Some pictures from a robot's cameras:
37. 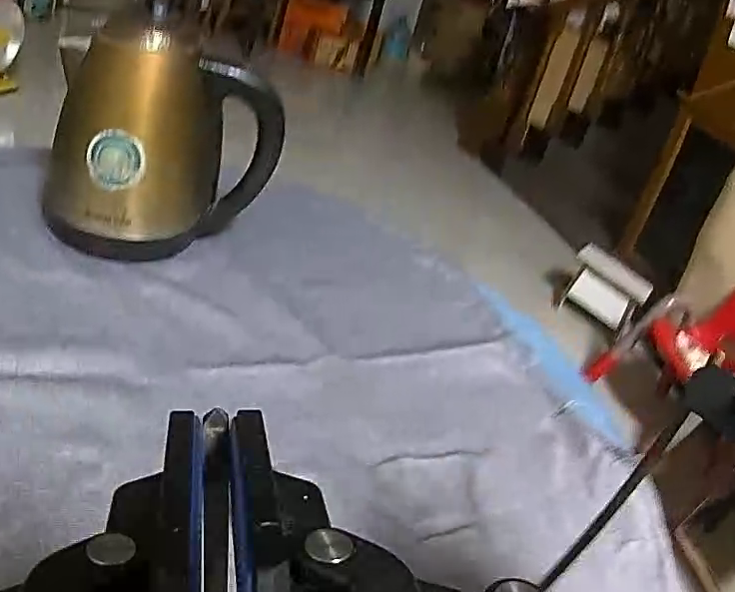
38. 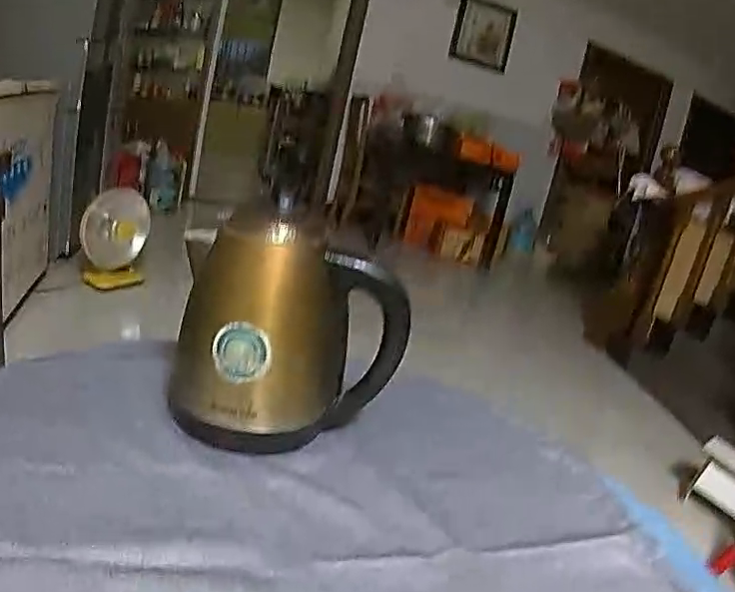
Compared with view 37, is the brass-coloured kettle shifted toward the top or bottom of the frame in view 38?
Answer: Bottom.
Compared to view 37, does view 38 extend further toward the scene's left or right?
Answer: Left.
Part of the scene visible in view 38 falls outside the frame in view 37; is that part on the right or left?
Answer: Left.
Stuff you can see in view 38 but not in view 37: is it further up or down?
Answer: Up.
